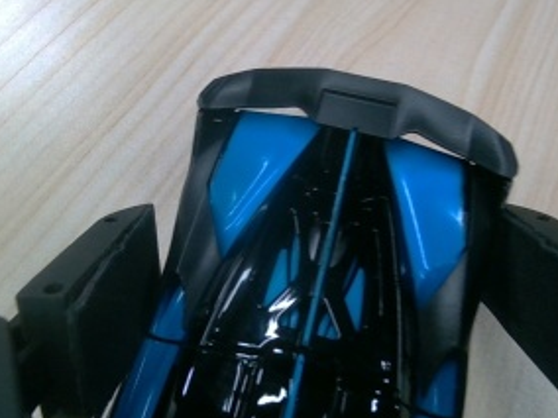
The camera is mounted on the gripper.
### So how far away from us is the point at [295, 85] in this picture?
~8.2 cm.

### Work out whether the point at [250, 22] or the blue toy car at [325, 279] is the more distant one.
The point at [250, 22].

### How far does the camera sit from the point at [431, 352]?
~7.1 cm.

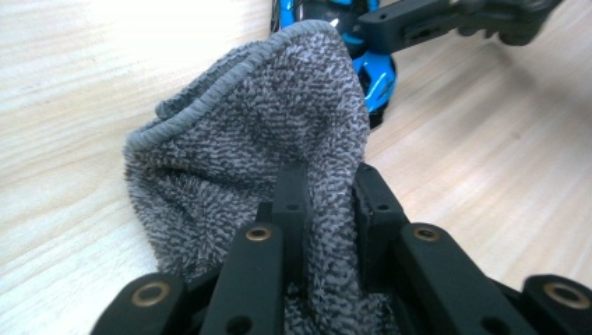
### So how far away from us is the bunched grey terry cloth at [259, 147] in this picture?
~9.5 cm.

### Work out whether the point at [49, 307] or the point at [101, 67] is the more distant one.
The point at [101, 67].

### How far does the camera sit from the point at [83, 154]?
~12.9 cm.

